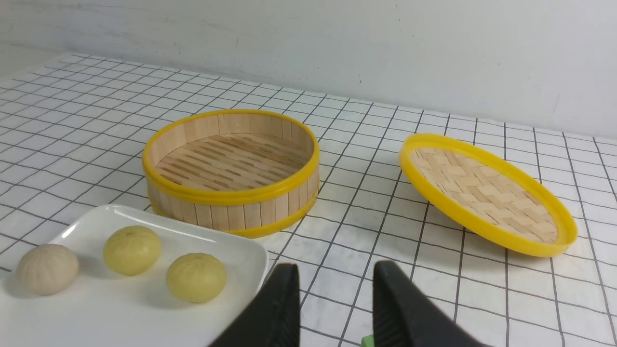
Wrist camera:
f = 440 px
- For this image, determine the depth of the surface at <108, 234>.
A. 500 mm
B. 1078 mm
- A. 500 mm
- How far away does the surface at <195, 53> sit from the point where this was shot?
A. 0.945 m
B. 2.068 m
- A. 0.945 m
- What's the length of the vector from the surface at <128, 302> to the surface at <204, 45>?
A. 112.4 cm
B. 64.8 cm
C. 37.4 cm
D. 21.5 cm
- B. 64.8 cm
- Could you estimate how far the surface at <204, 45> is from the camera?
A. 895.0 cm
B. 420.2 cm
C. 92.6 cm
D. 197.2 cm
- C. 92.6 cm
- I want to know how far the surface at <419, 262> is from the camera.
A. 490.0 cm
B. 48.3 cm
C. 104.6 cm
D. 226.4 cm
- B. 48.3 cm
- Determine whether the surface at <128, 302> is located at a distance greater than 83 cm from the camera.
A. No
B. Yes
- A. No
